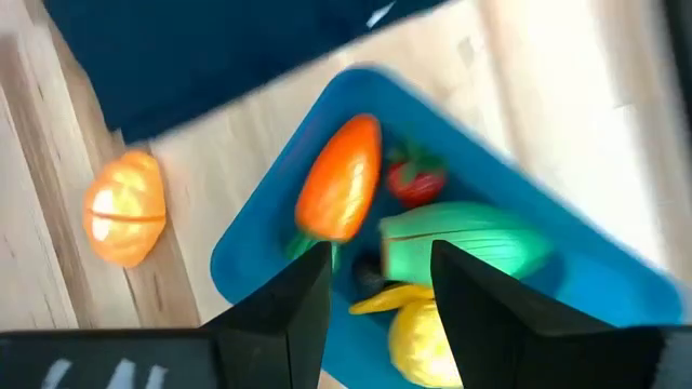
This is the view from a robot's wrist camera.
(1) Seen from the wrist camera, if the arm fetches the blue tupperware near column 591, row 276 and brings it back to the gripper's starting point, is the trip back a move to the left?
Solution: yes
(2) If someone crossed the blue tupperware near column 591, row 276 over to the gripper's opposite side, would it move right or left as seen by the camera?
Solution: left
